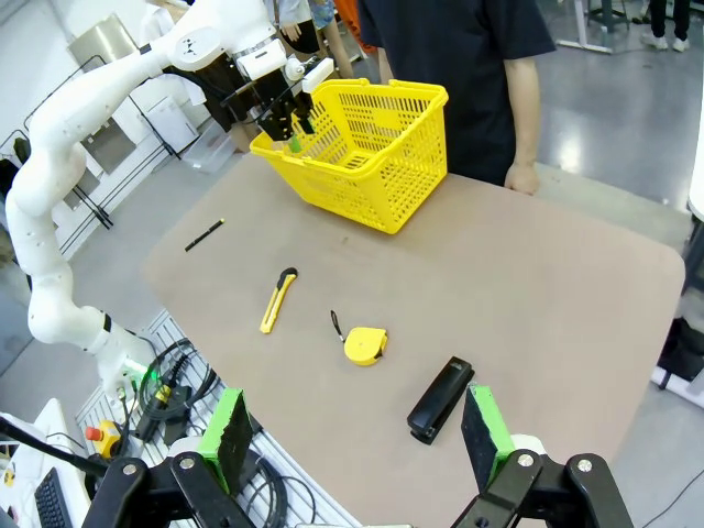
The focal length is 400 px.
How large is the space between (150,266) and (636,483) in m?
1.678

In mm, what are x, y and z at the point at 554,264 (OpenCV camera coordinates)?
(319, -12, 572)

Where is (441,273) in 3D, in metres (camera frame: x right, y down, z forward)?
(0.148, 0.002, 0.648)

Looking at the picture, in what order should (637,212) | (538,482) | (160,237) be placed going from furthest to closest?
1. (160,237)
2. (637,212)
3. (538,482)

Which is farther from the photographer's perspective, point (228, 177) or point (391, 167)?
point (228, 177)

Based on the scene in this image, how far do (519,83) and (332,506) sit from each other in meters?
0.919

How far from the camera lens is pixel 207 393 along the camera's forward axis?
2.792ft

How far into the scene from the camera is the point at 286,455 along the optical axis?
0.706 m

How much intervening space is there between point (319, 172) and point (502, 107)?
0.477 metres

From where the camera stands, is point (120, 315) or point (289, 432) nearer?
point (289, 432)

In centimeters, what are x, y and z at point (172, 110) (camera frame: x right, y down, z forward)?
(-188.7, -169.7, 365.0)

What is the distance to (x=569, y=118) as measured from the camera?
2119 mm

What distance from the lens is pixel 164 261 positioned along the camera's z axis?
40.21 inches

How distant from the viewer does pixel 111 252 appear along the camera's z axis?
3.208m

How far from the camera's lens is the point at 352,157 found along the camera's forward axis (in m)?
0.936

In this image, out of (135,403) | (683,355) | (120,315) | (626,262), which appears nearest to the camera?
(626,262)

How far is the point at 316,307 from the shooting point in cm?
70.9

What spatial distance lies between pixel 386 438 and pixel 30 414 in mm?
3388

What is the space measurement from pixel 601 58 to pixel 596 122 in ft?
3.196

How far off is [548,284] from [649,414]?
1010 millimetres

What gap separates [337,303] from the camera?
0.695 metres

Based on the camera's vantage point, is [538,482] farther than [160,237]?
No

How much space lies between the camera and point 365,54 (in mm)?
3194
